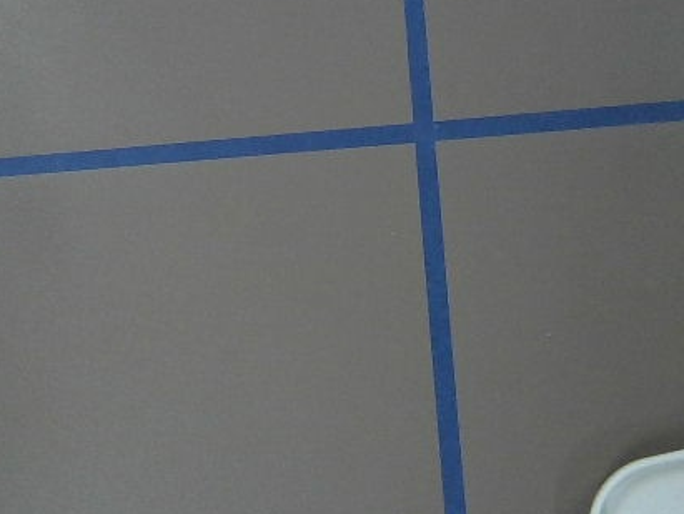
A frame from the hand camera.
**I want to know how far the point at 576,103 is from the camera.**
37.6 cm

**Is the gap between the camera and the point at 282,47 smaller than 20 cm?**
no

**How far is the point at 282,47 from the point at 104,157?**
10.7 cm

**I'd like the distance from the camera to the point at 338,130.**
38.4 cm

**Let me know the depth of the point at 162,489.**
38.3 cm

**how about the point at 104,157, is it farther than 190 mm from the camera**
yes

